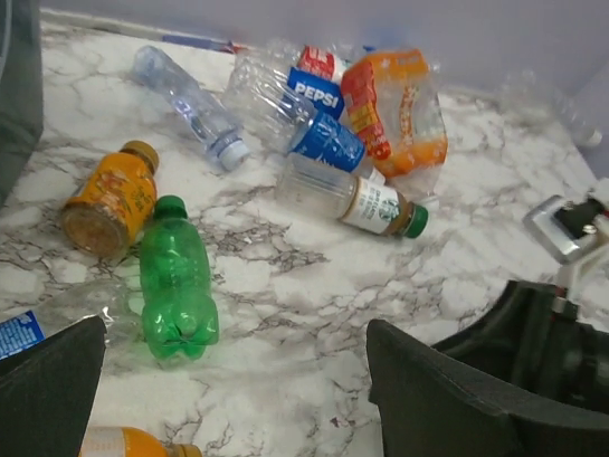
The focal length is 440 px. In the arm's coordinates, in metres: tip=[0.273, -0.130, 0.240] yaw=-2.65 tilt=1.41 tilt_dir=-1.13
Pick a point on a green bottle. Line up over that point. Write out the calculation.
Green bottle: pixel (180, 317)
Going straight down, the gripper lands at: (160, 439)
Error right in the image ~ -0.001 m
Error up in the image ~ 0.075 m
Image right, in the arm's axes = (cos(yaw), sin(yaw)) = (cos(-2.65), sin(-2.65)) = (-0.882, -0.472)
Image up, in the arm's axes = (-sin(yaw), cos(yaw)) = (0.472, -0.882)
Move = error right * image right + error up * image up = -0.001 * (-0.882, -0.472) + 0.075 * (0.472, -0.882) = (0.036, -0.066) m
New position = tip + move = (0.273, -0.130) + (0.036, -0.066) = (0.309, -0.196) m
Distance to move = sqrt(0.036**2 + (-0.066)**2) = 0.075 m
Lined up before the move (within 0.02 m)? 0.075 >= 0.02, so no
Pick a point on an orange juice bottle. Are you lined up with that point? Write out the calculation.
Orange juice bottle: pixel (106, 215)
Going straight down, the gripper lands at: (160, 439)
Error right in the image ~ -0.067 m
Error up in the image ~ 0.158 m
Image right, in the arm's axes = (cos(yaw), sin(yaw)) = (cos(-2.65), sin(-2.65)) = (-0.882, -0.472)
Image up, in the arm's axes = (-sin(yaw), cos(yaw)) = (0.472, -0.882)
Move = error right * image right + error up * image up = -0.067 * (-0.882, -0.472) + 0.158 * (0.472, -0.882) = (0.134, -0.108) m
New position = tip + move = (0.273, -0.130) + (0.134, -0.108) = (0.407, -0.238) m
Distance to move = sqrt(0.134**2 + (-0.108)**2) = 0.172 m
Lined up (within 0.02 m)? 0.172 >= 0.02, so no
